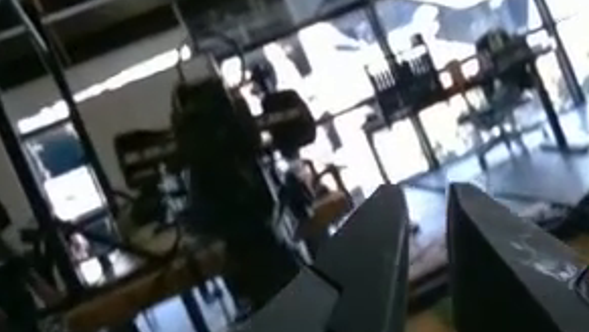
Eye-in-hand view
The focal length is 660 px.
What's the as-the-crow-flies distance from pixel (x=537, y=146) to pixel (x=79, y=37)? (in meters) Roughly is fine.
approx. 3.24 m
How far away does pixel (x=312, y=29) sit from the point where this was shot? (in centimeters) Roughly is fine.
approx. 457 cm
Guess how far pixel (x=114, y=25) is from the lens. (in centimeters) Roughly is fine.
approx. 463 cm
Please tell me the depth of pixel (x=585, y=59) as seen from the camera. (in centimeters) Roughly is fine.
approx. 439 cm
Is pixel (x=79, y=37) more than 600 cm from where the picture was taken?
no
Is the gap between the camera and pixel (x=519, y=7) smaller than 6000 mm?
yes
